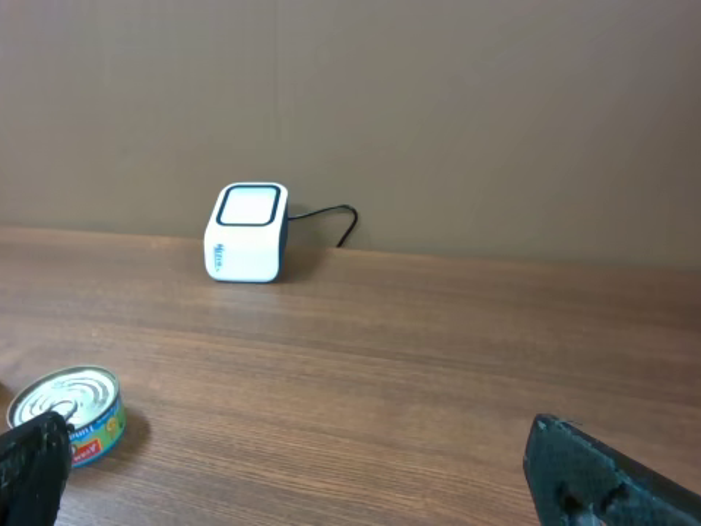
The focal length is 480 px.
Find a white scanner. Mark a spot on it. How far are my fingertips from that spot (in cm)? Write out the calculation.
Where the fingertips would meet: at (297, 435), depth ≈ 9.5 cm
White scanner: at (246, 233), depth ≈ 54.7 cm
Forward = object depth - fingertip depth = 54.7 - 9.5 = 45.2 cm
Right of the fingertips ≈ -6.0 cm
Down from the fingertips ≈ -6.7 cm
Distance = √(forward² + right² + down²) = √(45.2² + (-6.0)² + (-6.7)²) = 46.1 cm
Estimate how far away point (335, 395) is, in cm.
37.8
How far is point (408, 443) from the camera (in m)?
0.33
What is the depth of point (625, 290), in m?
0.51
